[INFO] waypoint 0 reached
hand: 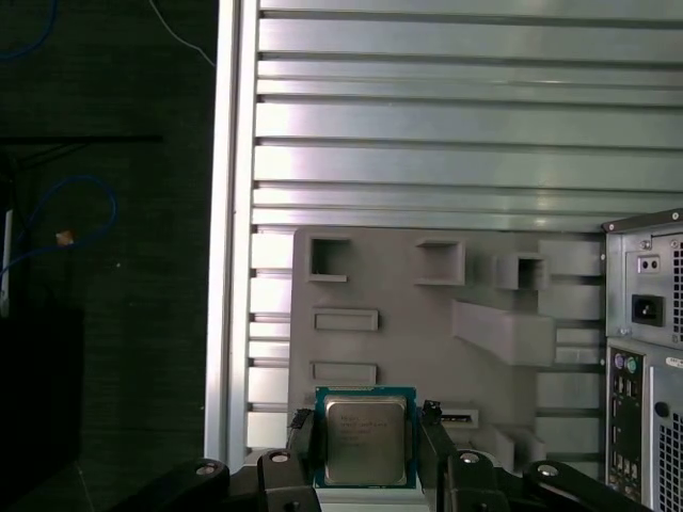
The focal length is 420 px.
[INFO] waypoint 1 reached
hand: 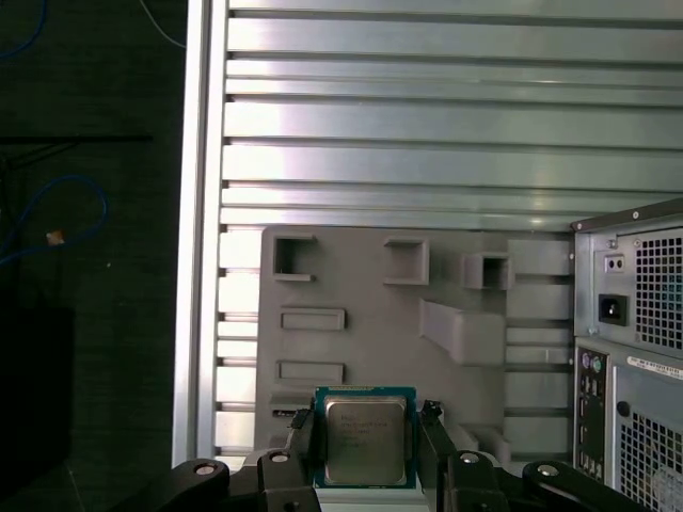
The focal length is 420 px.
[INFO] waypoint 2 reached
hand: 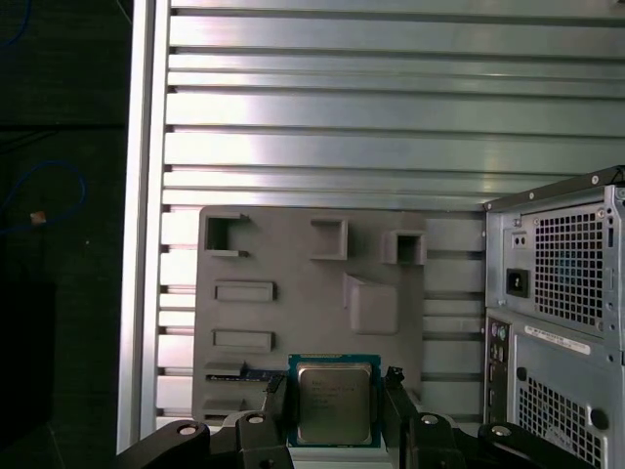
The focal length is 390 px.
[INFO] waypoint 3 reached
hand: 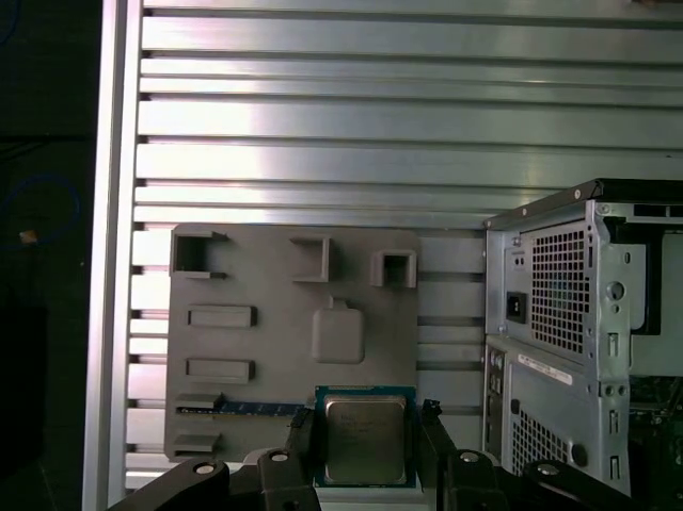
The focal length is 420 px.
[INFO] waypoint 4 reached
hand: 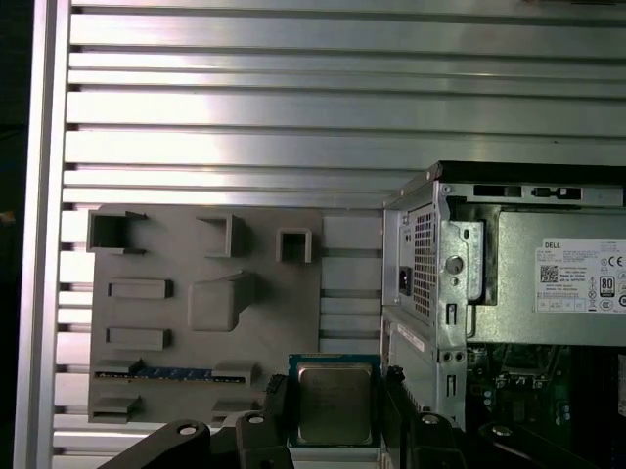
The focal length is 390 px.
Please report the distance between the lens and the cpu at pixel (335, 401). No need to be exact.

15 cm.

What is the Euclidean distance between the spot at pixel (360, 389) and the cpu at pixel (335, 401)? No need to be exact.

The distance is about 1 cm.

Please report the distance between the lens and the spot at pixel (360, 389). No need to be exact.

Maybe 15 cm.

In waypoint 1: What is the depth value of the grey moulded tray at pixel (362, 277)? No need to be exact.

About 37 cm.

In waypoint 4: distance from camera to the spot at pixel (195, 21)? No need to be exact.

Maybe 39 cm.

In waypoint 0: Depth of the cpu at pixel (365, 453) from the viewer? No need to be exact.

It's roughly 15 cm from the lens.

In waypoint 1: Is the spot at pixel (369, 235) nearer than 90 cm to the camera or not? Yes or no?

yes

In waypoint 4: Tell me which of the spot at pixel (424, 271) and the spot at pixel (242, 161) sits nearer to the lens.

Closer: the spot at pixel (424, 271)

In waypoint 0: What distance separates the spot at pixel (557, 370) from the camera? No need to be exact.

Looks like 38 cm.

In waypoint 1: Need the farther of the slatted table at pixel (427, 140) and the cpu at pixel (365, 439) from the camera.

Farther: the slatted table

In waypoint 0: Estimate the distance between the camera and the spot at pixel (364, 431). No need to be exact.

Looks like 15 cm.

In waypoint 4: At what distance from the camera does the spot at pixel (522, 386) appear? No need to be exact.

Close to 36 cm.

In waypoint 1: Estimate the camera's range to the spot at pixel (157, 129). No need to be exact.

123 cm or so.

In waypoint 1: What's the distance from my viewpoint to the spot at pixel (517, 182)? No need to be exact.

Its depth is about 38 cm.

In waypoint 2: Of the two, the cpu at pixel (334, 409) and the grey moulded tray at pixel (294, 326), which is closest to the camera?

The cpu, it seems.

